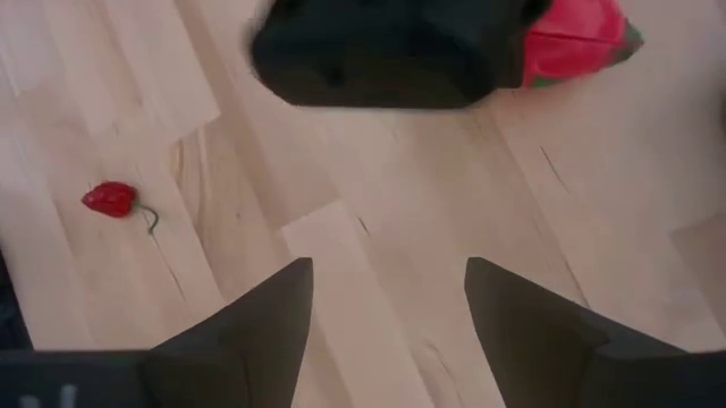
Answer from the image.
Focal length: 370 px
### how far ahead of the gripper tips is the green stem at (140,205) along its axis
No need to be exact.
12 cm

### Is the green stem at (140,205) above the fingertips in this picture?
yes

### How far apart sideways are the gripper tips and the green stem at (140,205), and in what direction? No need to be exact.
left by 15 cm

